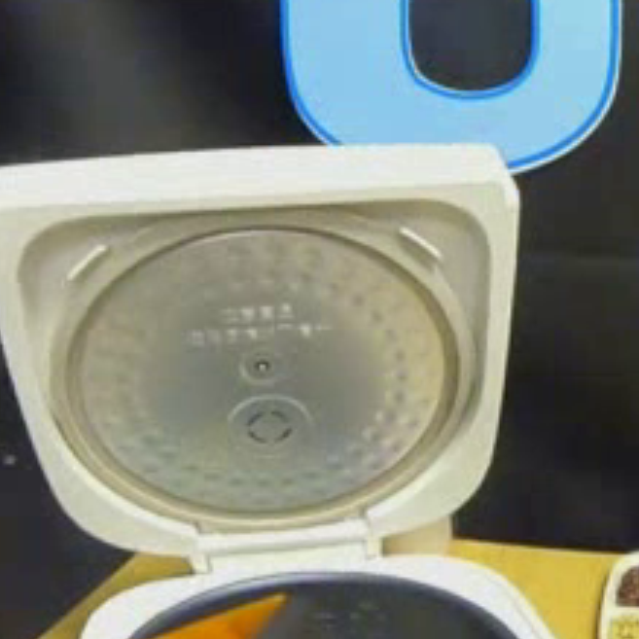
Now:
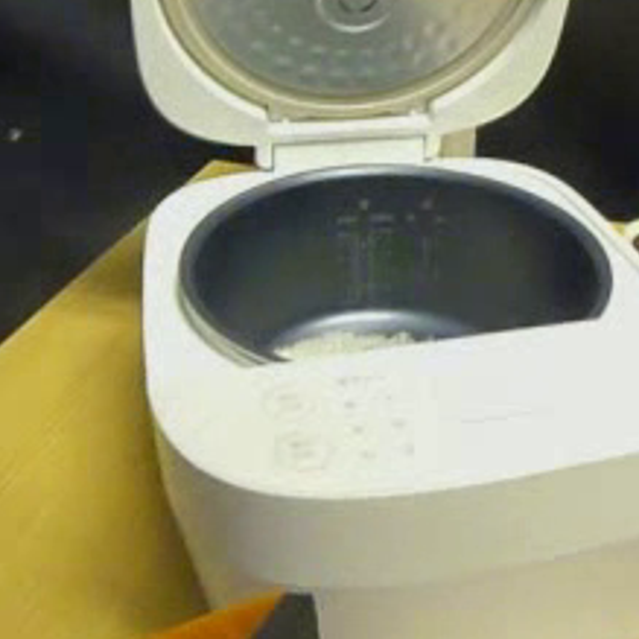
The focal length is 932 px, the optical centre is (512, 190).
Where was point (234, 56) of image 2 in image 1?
[150, 483]
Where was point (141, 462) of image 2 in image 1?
out of view
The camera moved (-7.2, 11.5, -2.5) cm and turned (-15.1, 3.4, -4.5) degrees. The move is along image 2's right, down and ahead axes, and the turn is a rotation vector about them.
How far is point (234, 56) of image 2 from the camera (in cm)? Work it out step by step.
Same point in image 1: (150, 483)
Lens distortion: too large to triangulate
Estimated depth: about 48.0 cm
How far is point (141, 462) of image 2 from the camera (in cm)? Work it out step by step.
Same point in image 1: out of view, so can't triangulate
Estimated depth: about 48.3 cm
